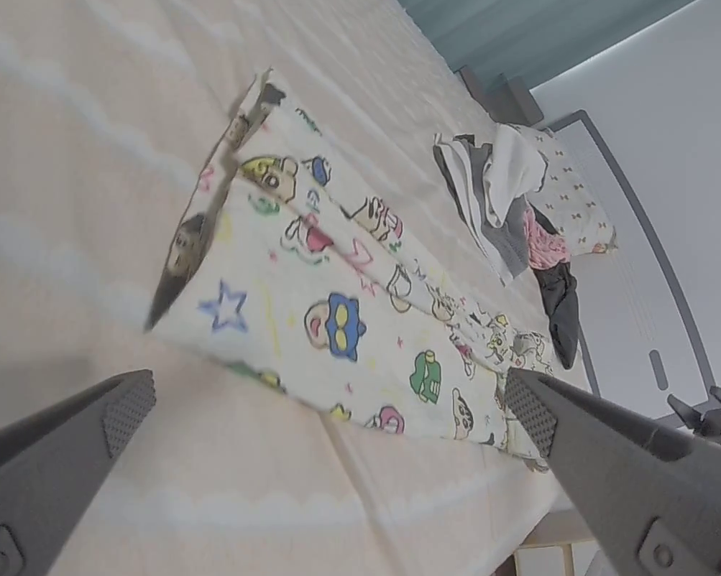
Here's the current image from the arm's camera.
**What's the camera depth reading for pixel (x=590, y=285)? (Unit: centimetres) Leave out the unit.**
146.4

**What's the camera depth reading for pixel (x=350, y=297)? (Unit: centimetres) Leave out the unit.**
24.8

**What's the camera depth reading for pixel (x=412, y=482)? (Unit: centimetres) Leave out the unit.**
27.2

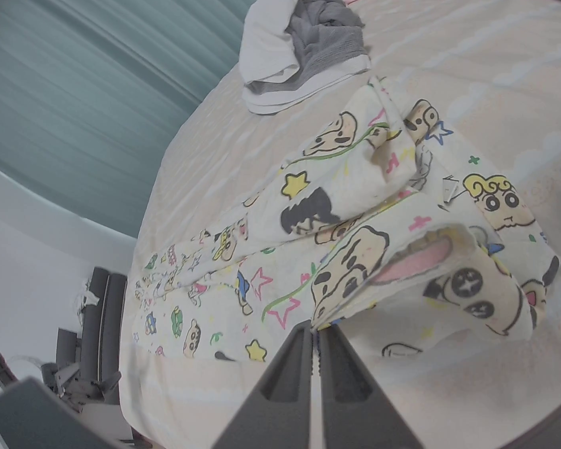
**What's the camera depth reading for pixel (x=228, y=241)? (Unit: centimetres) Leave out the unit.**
21.2

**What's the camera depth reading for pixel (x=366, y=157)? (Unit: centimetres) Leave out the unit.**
10.2

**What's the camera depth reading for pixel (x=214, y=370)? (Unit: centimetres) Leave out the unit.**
20.2

